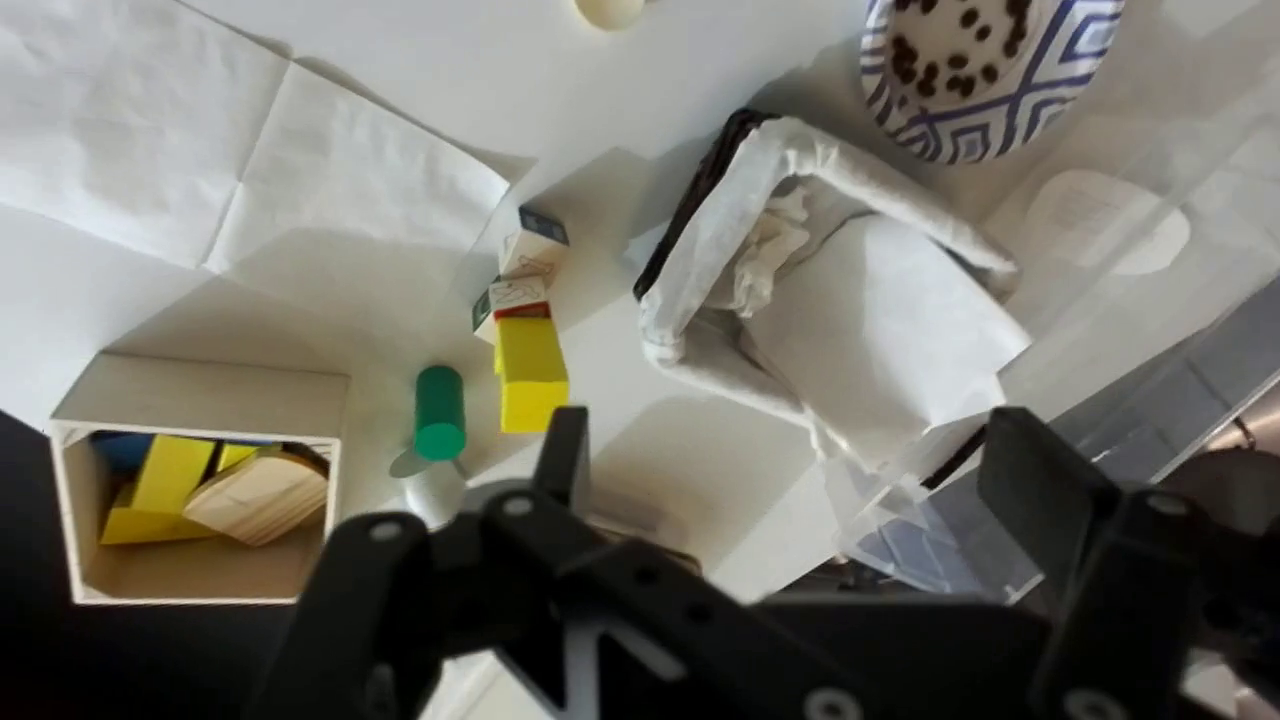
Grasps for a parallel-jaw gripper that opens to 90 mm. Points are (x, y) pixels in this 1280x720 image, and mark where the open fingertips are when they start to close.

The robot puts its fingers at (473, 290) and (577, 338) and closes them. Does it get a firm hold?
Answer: No

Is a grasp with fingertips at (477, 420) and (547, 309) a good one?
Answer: Yes

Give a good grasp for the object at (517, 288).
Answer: [[490, 325], [577, 360]]

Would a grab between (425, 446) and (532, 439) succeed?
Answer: No

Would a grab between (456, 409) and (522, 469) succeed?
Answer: No

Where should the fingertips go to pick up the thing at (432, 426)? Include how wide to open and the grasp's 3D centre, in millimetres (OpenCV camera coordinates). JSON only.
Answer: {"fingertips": [[396, 411], [481, 409]], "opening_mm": 49, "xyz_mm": [-123, 28, 440]}

